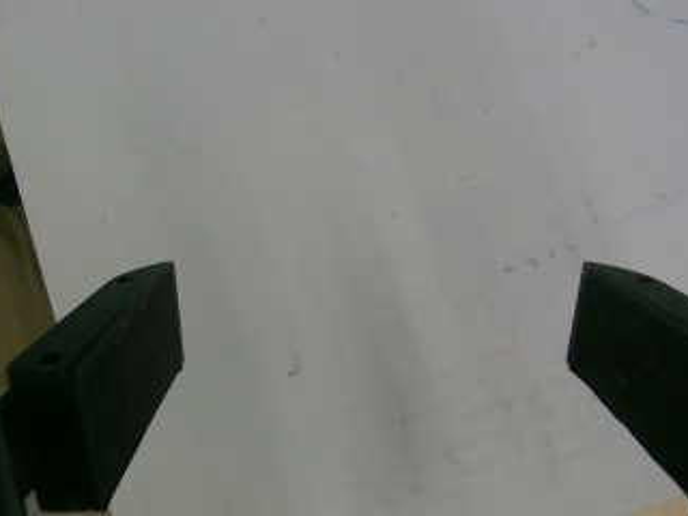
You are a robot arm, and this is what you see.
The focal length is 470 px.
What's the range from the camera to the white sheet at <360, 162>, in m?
That's 0.218 m.
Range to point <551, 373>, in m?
0.211 m from the camera.
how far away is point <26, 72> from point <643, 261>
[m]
~0.305 m
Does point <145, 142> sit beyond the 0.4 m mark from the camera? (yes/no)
no
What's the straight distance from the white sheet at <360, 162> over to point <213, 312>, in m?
~0.097 m
